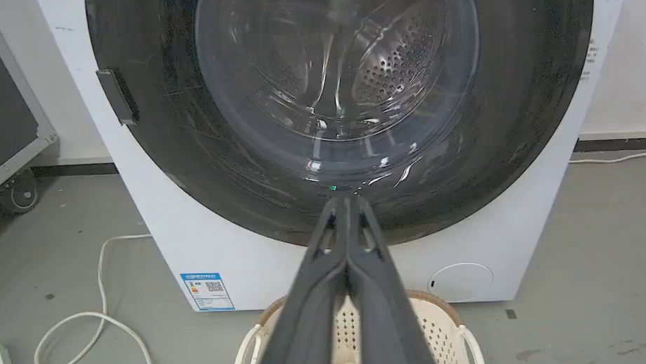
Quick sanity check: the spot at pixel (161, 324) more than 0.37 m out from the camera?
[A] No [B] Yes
[B] Yes
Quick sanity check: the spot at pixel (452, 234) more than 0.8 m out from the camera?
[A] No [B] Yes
[A] No
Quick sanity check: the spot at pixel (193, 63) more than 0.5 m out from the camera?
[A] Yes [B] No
[B] No
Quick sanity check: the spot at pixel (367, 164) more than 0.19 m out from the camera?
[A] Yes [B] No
[A] Yes
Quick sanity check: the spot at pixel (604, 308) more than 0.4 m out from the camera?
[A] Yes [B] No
[A] Yes
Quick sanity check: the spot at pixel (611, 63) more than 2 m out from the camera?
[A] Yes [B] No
[B] No
